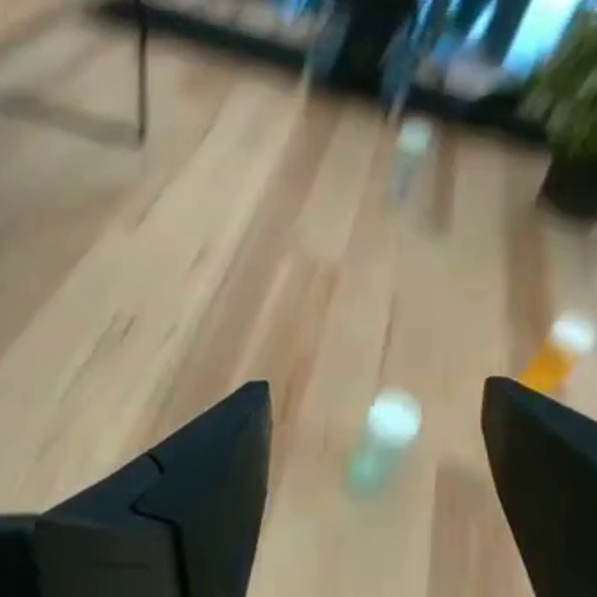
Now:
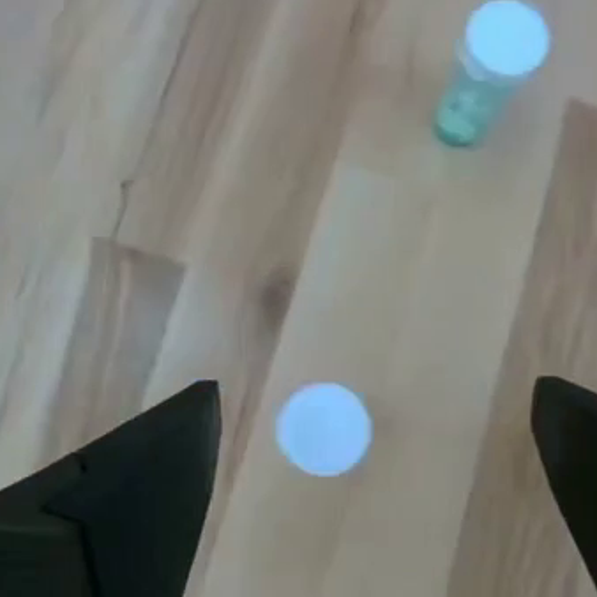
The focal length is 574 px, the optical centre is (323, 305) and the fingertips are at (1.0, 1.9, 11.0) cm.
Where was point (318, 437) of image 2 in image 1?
out of view
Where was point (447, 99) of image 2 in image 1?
[354, 460]
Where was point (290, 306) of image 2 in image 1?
out of view
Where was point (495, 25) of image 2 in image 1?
[389, 409]
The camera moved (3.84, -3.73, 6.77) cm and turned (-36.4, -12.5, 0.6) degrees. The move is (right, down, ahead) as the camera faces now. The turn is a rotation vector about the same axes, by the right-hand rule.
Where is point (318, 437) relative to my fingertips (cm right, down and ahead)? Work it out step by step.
Match in image 1: out of view, so can't triangulate
Estimated depth: about 16.3 cm
Right of the camera = (x - centre x) * depth / focal length = (318 - 323) * 16.3 / 574 = -0.1 cm
Down from the camera = (y - centre y) * depth / focal length = (437 - 305) * 16.3 / 574 = 3.7 cm
Offset = (right, down, depth) - fingertips = (-0.1, 3.7, 16.3) - (1.0, 1.9, 11.0) = (-1.1, 1.8, 5.3) cm
If I closed now, would that point be between the fingertips? no
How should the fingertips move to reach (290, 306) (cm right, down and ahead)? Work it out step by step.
Match in image 1: out of view, so can't triangulate
Estimated depth: about 23.0 cm
Right of the camera = (x - centre x) * depth / focal length = (290 - 323) * 23.0 / 574 = -1.3 cm
Down from the camera = (y - centre y) * depth / focal length = (306 - 305) * 23.0 / 574 = 0.0 cm
Offset = (right, down, depth) - fingertips = (-1.3, 0.0, 23.0) - (1.0, 1.9, 11.0) = (-2.3, -1.9, 12.0) cm
If I closed now, would that point be between the fingertips? no
